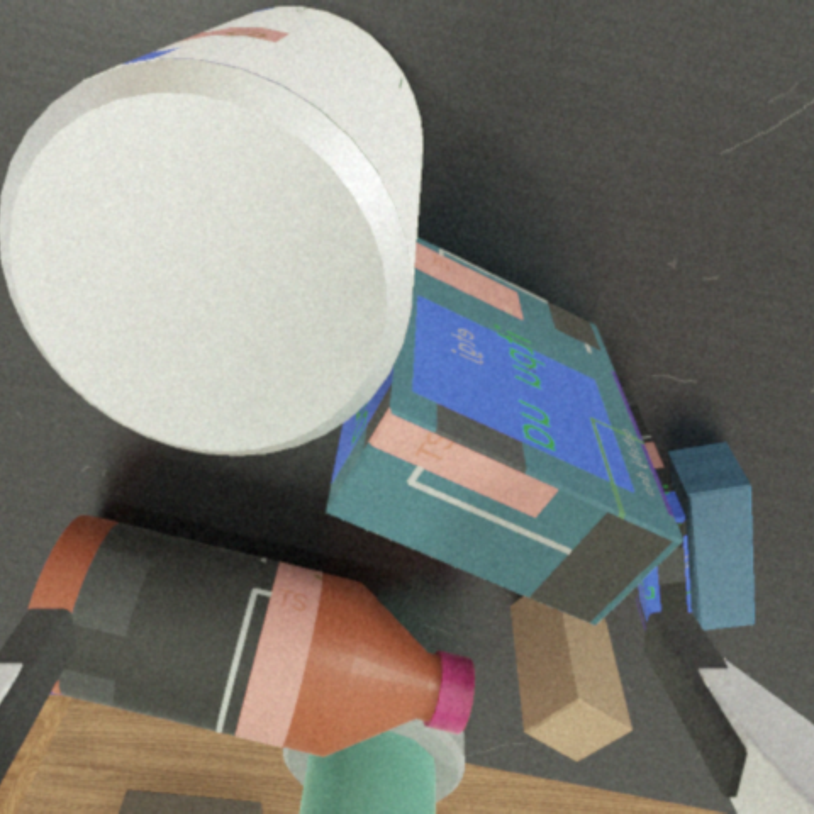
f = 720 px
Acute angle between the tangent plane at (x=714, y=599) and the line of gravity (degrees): 90
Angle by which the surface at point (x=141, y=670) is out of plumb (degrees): 68
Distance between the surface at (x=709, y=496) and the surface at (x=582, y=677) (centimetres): 8
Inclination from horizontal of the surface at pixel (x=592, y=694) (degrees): 90
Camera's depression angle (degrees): 57
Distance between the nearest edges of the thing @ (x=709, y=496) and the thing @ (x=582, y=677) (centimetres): 3
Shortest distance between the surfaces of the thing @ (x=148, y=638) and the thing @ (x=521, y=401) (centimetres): 10
